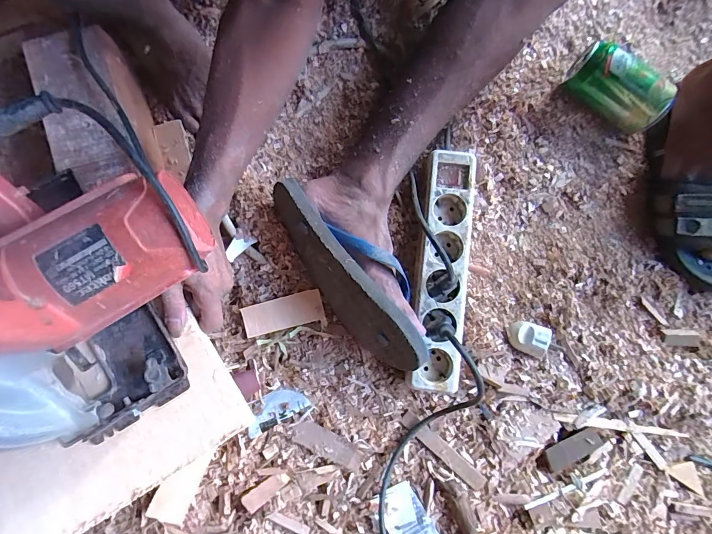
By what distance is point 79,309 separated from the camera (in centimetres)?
27.2

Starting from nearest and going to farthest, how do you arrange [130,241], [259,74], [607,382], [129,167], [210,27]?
[130,241] < [259,74] < [129,167] < [607,382] < [210,27]

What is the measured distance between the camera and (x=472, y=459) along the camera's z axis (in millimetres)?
443

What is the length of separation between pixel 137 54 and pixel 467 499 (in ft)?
2.175

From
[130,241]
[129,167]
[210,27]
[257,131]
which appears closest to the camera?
[130,241]

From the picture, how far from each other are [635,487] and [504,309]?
0.252 meters

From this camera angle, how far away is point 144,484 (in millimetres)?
367

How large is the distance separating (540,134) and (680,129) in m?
0.165

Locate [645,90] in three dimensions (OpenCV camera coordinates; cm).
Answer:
(34.4, -21.0, 44.3)

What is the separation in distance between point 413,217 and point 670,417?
0.385m

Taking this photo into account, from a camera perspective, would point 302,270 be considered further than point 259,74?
Yes

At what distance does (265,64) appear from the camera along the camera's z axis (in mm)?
322

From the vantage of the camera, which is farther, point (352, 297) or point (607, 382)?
point (607, 382)

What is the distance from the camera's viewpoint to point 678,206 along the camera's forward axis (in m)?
0.449

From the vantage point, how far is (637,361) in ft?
1.440

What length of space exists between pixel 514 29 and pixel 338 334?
395mm

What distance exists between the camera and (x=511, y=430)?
1.447 feet

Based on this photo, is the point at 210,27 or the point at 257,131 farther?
the point at 210,27

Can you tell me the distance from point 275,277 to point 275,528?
0.284m

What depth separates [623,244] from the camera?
474 mm

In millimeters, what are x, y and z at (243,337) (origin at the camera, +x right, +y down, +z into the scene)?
(-134, 83, 441)

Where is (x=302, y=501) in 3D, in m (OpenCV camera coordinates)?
(-0.063, 0.272, 0.431)

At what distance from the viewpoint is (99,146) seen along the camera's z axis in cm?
39.7
